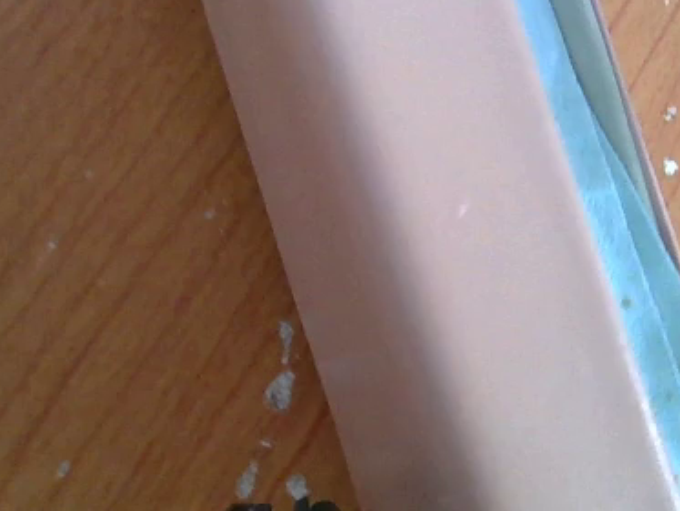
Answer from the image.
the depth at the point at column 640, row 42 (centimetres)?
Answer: Around 18.0 cm.
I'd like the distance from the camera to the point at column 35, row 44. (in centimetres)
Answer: I'd say 11.1 cm.
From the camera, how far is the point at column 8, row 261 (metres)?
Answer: About 0.104 m from the camera.
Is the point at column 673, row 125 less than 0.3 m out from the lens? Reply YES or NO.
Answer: YES
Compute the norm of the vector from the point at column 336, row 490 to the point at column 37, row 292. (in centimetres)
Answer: Roughly 6.0 cm in a straight line.
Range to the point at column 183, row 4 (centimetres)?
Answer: 12.5 cm.
